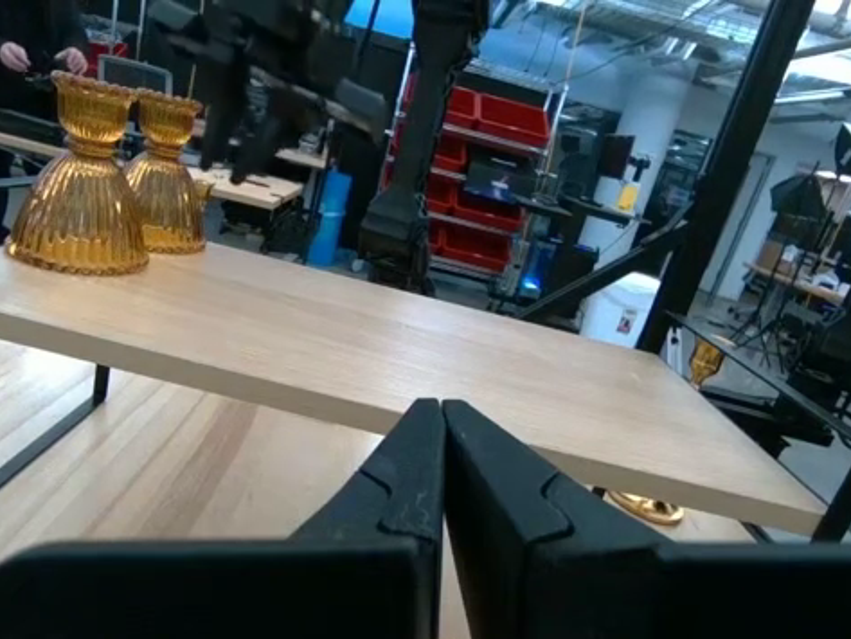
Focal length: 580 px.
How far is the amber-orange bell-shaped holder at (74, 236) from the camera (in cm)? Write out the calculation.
Actual size: about 9.6 cm
Edges: (71, 273), (119, 87)
Size in pixels = sqrt((119 - 71)^2 + (273 - 87)^2) = 192 px
Depth = focal length * actual size / size in pixels = 580 * 9.6 / 192 = 29.0 cm
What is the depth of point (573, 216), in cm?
348.4
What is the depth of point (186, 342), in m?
0.242
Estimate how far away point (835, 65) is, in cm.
365.7
